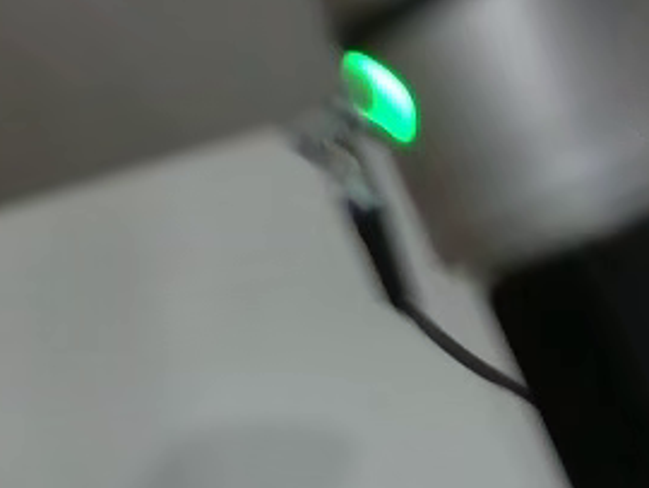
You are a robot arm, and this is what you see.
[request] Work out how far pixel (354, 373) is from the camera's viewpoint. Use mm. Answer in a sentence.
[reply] Pixel (354, 373) appears at a camera distance of 566 mm.
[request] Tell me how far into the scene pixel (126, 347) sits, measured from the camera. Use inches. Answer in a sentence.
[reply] The z-distance from the camera to pixel (126, 347) is 24.3 in.
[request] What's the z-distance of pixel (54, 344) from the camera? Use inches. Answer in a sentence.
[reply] Pixel (54, 344) sits 24.9 in from the camera.
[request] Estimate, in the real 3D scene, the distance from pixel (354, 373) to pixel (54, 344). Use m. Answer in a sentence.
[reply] The segment joining pixel (354, 373) and pixel (54, 344) has a length of 0.146 m.
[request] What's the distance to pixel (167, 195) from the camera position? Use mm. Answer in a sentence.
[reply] Pixel (167, 195) is at a depth of 726 mm.
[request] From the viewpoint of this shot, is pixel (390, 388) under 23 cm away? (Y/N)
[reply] N
